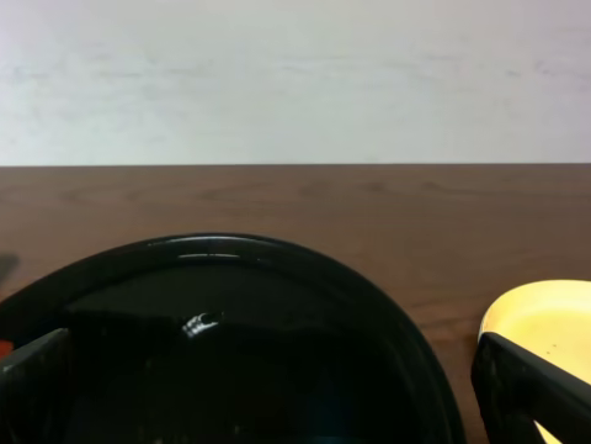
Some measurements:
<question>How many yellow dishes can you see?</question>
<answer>There is one yellow dish.</answer>
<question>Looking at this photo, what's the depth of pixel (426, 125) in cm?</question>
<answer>~59 centimeters</answer>
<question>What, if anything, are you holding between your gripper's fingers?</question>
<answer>Nothing clearly visible</answer>
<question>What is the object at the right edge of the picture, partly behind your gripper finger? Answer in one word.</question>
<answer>Plate</answer>
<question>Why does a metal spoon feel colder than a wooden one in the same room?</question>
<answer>Metal conducts heat away from your hand faster than wood does.</answer>
